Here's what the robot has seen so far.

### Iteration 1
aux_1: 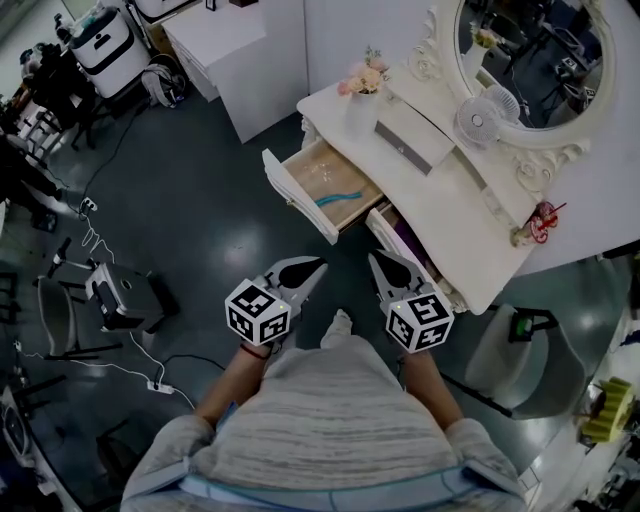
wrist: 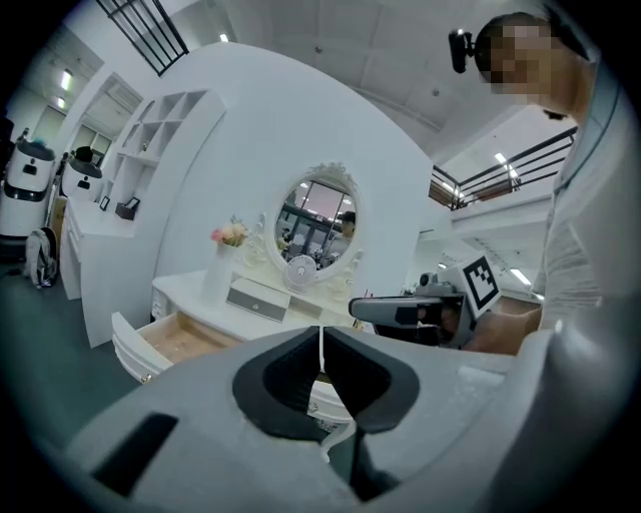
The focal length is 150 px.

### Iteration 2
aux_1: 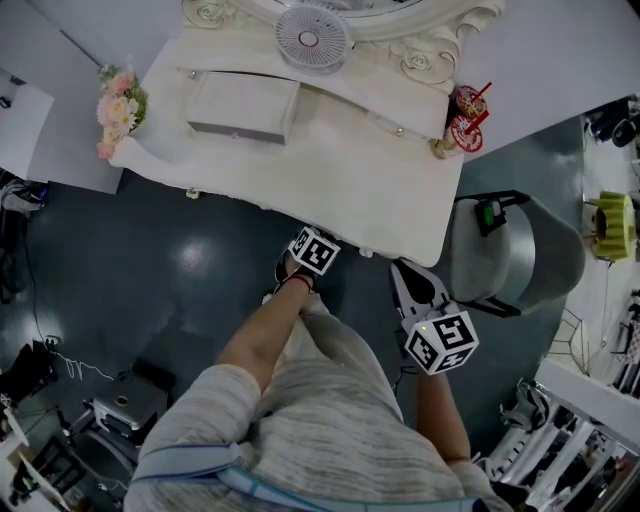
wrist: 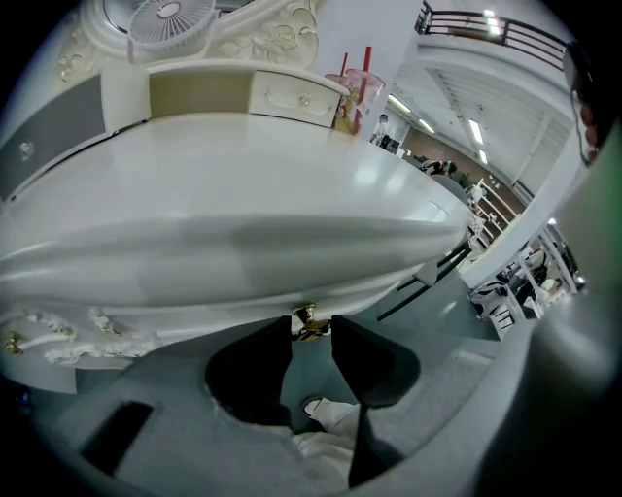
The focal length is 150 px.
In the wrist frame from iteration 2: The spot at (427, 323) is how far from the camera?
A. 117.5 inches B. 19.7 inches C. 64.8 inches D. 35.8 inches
D. 35.8 inches
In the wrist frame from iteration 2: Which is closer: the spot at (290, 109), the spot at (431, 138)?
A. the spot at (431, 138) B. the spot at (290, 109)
B. the spot at (290, 109)
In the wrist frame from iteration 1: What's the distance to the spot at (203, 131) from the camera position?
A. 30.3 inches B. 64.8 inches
A. 30.3 inches
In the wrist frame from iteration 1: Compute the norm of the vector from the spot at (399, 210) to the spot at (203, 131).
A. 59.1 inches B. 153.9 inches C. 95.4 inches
A. 59.1 inches
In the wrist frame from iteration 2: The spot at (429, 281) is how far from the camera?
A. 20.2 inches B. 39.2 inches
A. 20.2 inches
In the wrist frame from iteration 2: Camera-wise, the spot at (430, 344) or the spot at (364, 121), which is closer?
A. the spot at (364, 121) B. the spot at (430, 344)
A. the spot at (364, 121)
